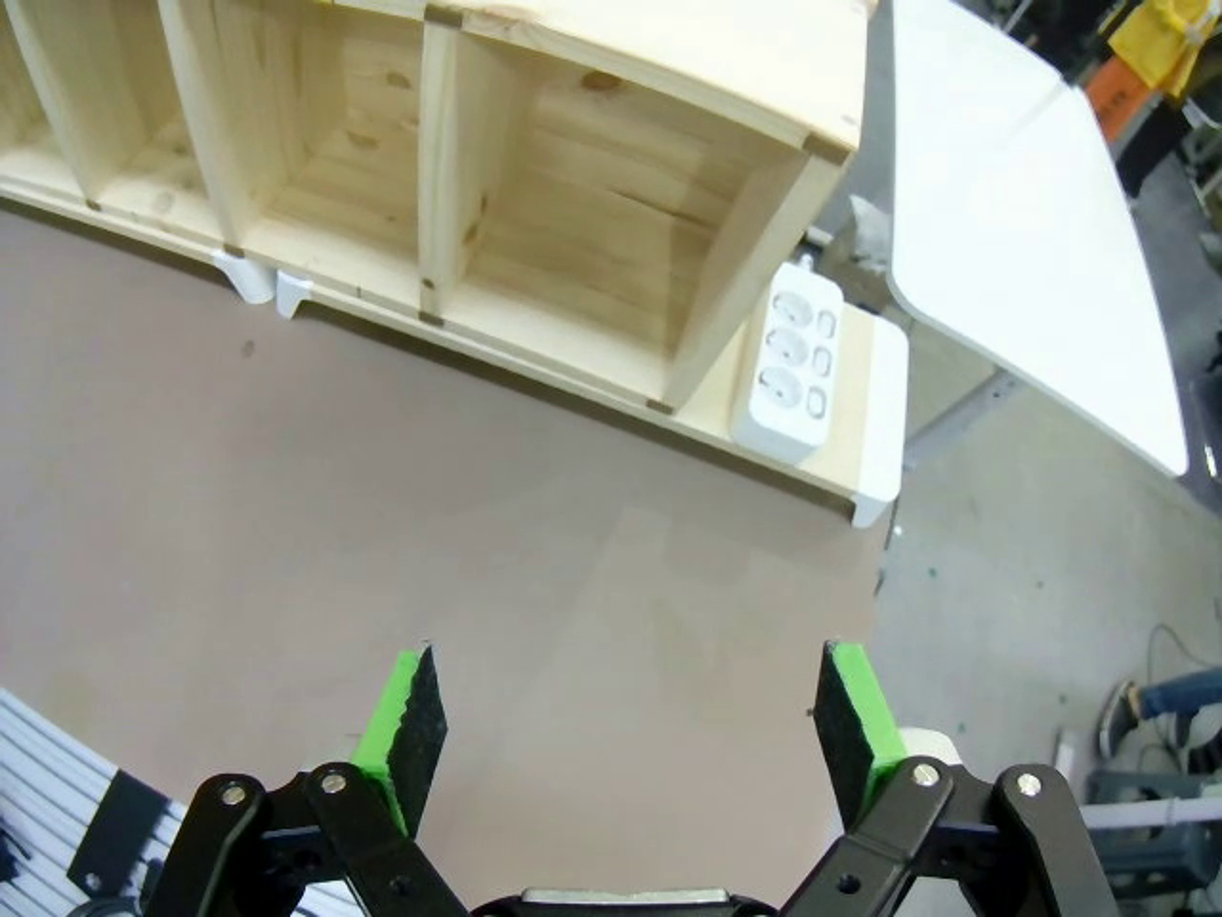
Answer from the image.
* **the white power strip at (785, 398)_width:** 78 mm
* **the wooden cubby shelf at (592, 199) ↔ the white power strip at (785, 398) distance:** 245 mm
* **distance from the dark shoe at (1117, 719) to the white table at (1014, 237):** 1659 mm
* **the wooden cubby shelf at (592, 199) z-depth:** 578 mm
